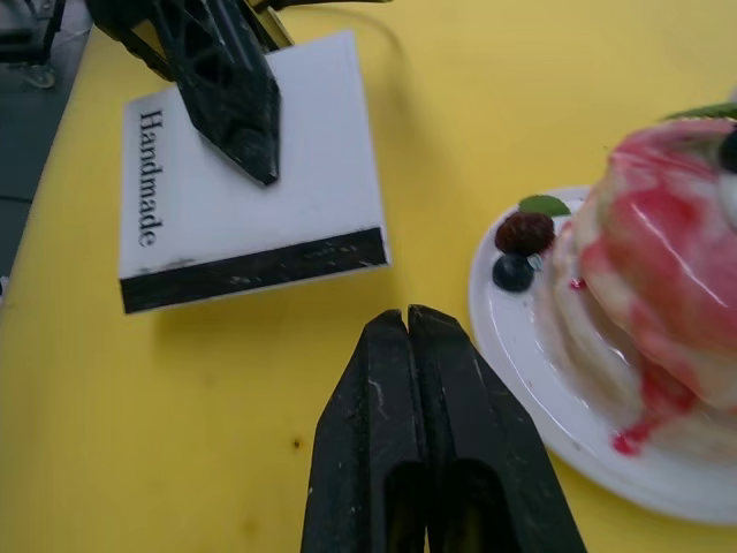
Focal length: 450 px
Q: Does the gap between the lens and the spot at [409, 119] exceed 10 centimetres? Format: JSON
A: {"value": true}
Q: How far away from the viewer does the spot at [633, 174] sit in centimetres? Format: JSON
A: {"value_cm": 11.5}
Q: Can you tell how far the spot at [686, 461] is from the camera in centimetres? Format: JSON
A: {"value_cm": 12.0}
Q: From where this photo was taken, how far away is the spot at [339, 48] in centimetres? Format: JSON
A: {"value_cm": 14.4}
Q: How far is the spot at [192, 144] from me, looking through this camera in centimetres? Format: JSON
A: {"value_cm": 14.5}
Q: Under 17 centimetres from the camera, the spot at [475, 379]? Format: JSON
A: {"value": true}
